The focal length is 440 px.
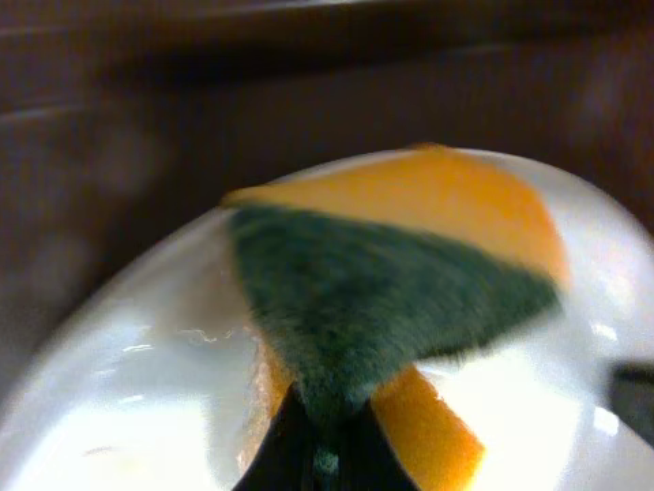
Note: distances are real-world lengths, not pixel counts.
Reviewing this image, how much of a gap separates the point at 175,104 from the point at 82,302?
0.145 ft

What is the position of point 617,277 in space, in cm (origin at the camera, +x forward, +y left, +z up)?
(13.6, -9.0, -1.0)

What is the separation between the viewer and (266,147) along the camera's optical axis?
9.4 cm

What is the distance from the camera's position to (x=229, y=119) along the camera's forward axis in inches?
3.57

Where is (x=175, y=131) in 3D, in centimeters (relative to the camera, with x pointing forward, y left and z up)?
(8.8, 3.0, 2.3)

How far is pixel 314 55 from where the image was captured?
0.305 feet

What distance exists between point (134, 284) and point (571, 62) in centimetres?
11.9

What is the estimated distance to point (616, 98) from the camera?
0.122 m

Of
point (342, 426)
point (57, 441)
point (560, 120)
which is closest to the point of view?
point (342, 426)

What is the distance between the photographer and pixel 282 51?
9.1 centimetres

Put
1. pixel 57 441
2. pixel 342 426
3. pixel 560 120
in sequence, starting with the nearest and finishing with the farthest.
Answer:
1. pixel 342 426
2. pixel 57 441
3. pixel 560 120

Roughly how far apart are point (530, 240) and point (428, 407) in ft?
0.168

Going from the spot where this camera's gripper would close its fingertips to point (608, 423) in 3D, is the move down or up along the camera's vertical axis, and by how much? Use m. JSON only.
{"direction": "down", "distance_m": 0.025}

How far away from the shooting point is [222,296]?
9.3 centimetres

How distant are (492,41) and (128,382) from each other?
11.4 cm

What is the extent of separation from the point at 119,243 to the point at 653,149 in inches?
5.86

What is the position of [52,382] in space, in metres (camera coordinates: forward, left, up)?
(0.089, 0.055, -0.028)

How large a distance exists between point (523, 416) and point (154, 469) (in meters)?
0.105

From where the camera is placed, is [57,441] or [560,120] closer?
[57,441]

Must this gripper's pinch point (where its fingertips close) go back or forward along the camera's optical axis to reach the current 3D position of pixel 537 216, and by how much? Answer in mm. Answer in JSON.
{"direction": "forward", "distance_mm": 23}

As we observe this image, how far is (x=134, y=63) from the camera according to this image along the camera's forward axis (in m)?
0.083

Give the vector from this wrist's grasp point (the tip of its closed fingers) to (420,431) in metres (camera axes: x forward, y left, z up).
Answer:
(0.004, -0.021, -0.008)

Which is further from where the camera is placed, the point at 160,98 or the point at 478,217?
the point at 478,217

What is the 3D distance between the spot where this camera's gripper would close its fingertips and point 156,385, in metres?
0.037

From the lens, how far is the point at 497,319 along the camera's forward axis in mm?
116

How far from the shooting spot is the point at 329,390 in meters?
0.078
